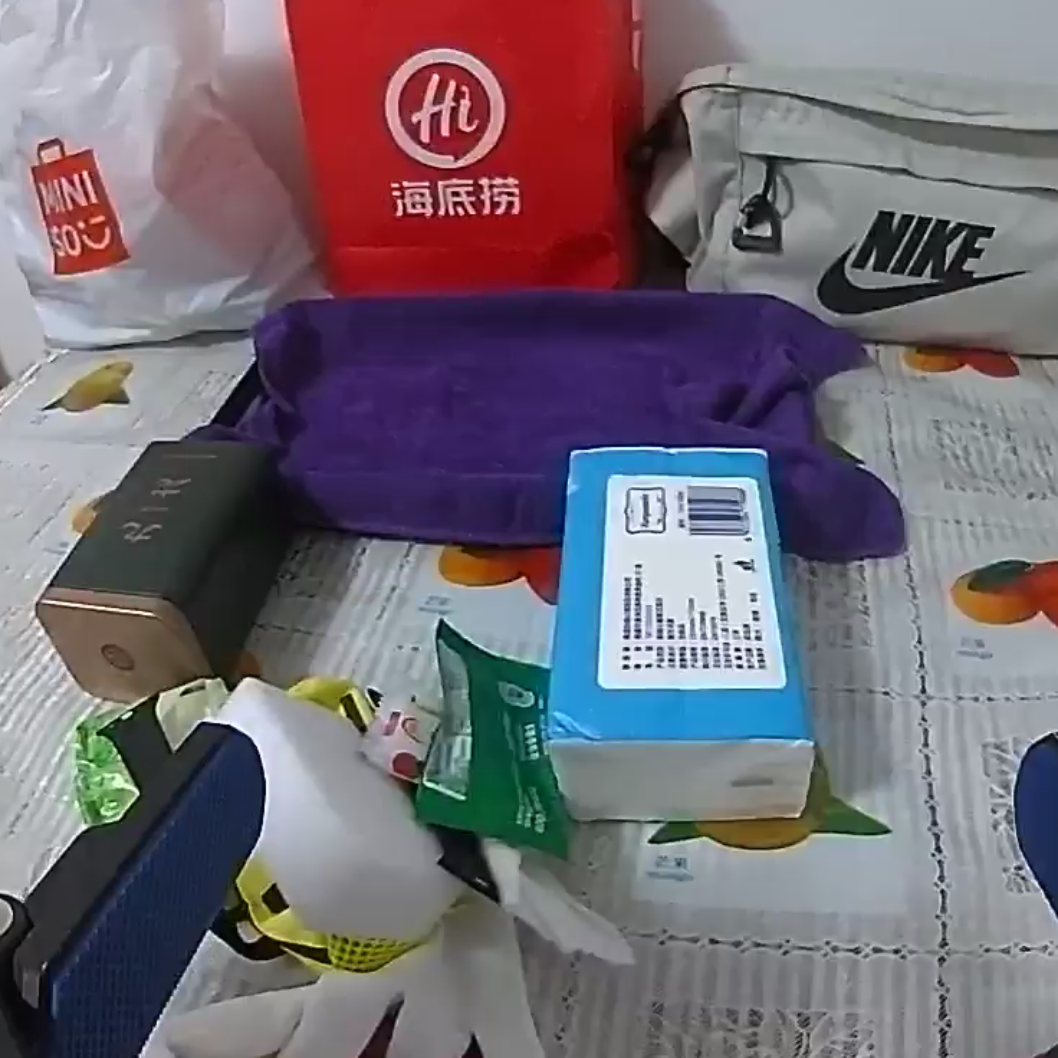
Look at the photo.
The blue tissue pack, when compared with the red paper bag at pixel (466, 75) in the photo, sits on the right.
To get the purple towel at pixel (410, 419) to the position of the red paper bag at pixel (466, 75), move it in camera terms 2.4 centimetres right, 22.9 centimetres up and 1.0 centimetres forward.
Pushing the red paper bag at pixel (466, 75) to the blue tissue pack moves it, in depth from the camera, closer
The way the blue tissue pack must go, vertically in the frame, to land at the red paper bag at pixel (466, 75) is up.
